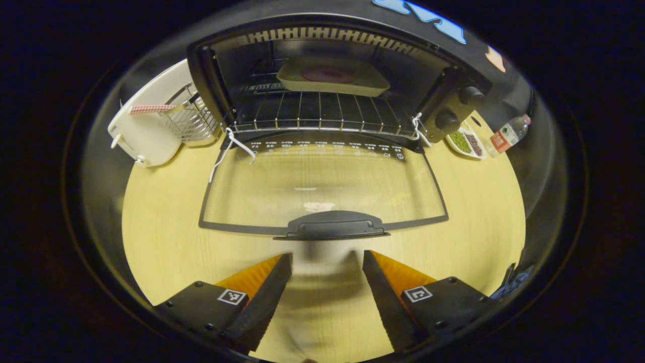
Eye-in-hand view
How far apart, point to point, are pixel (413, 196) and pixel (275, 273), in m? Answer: 0.191 m
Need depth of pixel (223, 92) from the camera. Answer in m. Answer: 0.126 m
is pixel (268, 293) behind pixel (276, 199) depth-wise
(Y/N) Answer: N
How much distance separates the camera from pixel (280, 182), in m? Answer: 0.187 m
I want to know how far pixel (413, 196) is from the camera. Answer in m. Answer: 0.192 m
